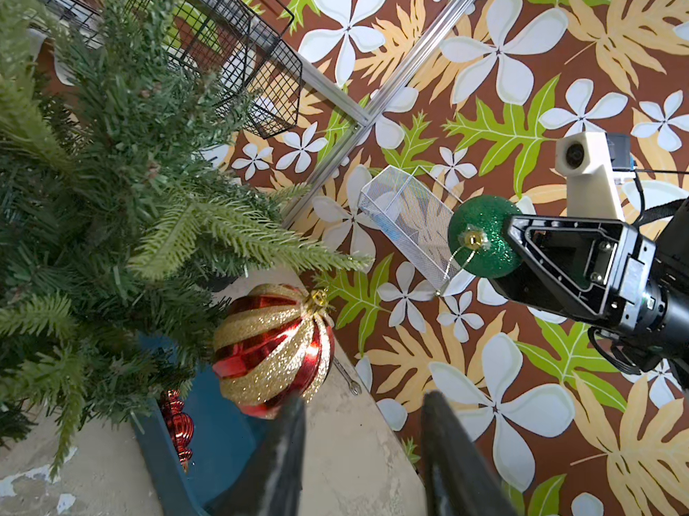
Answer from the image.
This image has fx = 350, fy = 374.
Project the centers of the red-and-gold ball at (x=273, y=342) and the green glitter ball at (x=479, y=246) onto the image's horizontal axis. Which end of the resulting interval, left or right, comes from the red-and-gold ball at (x=273, y=342)?
Left
If the camera swivels sideways, in which direction, right or left, is the green glitter ball at (x=479, y=246) lost before it is ever centred?
Left
